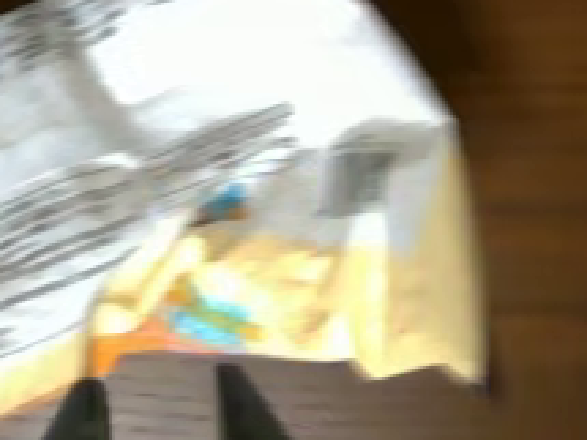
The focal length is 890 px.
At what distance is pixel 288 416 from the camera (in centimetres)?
28.6

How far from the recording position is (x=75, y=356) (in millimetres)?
219

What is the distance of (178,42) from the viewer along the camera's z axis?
0.212m

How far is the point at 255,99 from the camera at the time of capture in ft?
0.690

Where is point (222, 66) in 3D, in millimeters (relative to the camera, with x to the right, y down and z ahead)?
(-17, -37, 212)

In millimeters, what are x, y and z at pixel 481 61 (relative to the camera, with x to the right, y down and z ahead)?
(53, -46, 266)

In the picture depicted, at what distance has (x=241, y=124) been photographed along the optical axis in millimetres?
210

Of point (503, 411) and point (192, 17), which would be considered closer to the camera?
point (192, 17)

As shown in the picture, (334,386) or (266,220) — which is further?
(334,386)

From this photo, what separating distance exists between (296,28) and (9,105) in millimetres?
75

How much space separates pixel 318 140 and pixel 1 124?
3.12 inches

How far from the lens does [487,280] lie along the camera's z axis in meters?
0.279

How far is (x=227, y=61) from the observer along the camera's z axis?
0.211 meters

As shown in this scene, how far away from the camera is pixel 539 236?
0.277 metres

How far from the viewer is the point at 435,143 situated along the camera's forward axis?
0.693ft

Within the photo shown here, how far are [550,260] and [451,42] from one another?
0.070m

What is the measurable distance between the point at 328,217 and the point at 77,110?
0.066m

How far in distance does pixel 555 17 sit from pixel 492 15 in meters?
0.017

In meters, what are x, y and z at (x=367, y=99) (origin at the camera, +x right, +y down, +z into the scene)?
(0.016, -0.028, 0.209)

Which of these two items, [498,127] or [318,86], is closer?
[318,86]

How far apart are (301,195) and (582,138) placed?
0.103 metres
